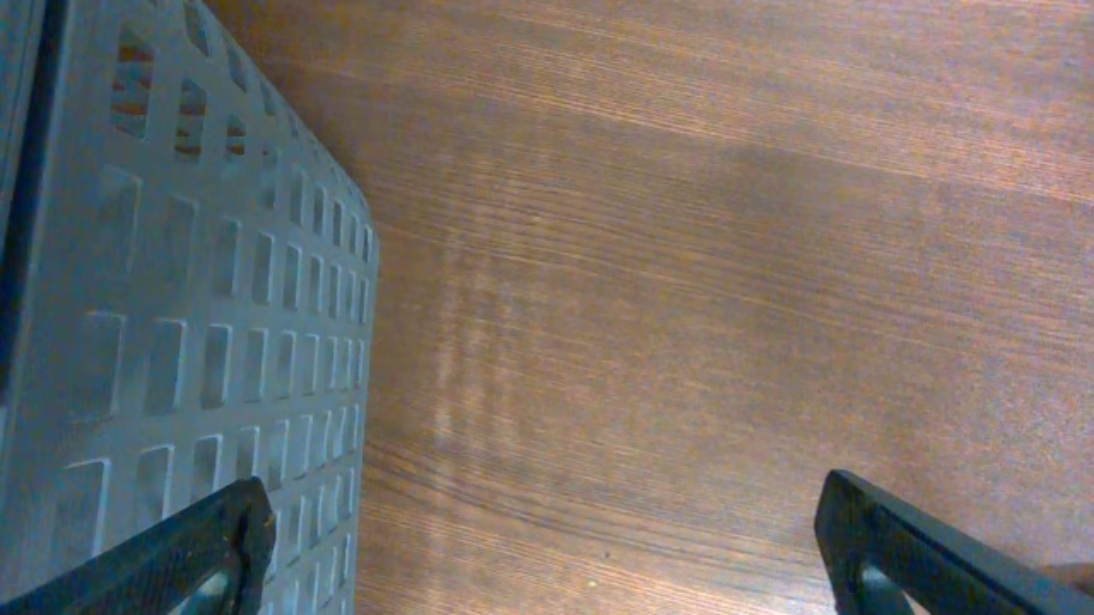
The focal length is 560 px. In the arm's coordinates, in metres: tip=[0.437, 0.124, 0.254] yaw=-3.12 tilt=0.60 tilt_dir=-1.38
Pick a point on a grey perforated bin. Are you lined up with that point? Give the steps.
Grey perforated bin: at (188, 352)
Spot straight below the gripper: (592, 416)
Offset right in the image ≈ -0.114 m
Offset up in the image ≈ 0.028 m
Image right, in the arm's axes = (cos(yaw), sin(yaw)) = (cos(-3.12), sin(-3.12)) = (-1.000, -0.022)
Image up, in the arm's axes = (-sin(yaw), cos(yaw)) = (0.022, -1.000)
Move = offset right × image right + offset up × image up = -0.114 × (-1.000, -0.022) + 0.028 × (0.022, -1.000) = (0.115, -0.025) m
Goal = tip + move = (0.437, 0.124) + (0.115, -0.025) = (0.552, 0.099) m
Distance to move = √(0.115² + (-0.025)²) = 0.118 m
Lined up (within 0.02 m)? 0.118 ≥ 0.02, so no
